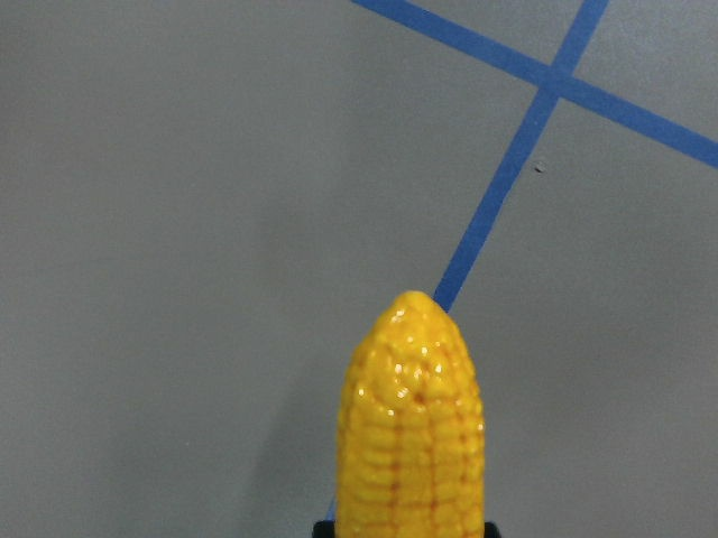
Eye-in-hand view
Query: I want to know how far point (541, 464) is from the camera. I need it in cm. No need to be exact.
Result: Approximately 24 centimeters.
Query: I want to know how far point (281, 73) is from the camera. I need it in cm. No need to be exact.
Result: Approximately 24 centimeters.
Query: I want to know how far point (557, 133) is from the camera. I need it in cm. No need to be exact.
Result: Approximately 23 centimeters.
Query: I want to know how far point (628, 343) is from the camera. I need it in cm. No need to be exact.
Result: Approximately 24 centimeters.
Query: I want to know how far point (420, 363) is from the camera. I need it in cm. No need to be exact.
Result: Approximately 13 centimeters.
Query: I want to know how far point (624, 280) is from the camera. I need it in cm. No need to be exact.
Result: Approximately 23 centimeters.
